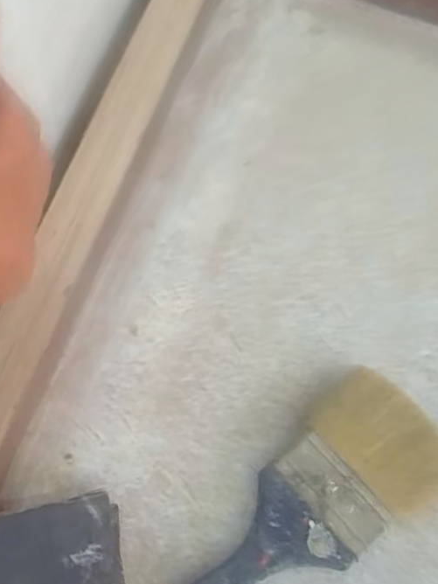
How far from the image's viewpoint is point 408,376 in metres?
0.393

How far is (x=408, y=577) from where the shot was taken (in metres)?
0.334

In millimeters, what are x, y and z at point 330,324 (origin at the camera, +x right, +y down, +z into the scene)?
(71, 26, 403)

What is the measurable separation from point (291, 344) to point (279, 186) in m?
0.120

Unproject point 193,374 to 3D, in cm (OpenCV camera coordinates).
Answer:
(-1.8, 5.5, 37.0)

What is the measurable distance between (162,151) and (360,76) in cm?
16.8

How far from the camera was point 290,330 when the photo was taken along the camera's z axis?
0.397 meters

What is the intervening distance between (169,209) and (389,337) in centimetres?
17.3

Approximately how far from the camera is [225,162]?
0.448 metres

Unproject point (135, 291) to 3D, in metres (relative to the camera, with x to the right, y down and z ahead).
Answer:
(-0.058, 0.002, 0.390)

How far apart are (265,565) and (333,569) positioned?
0.043 m

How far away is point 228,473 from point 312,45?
1.129 feet

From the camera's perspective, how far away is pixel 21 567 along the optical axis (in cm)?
27.5

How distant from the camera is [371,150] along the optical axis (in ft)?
1.544

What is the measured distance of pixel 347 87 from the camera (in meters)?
0.493

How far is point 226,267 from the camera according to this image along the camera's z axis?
0.409 metres

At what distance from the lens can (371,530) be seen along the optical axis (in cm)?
32.4
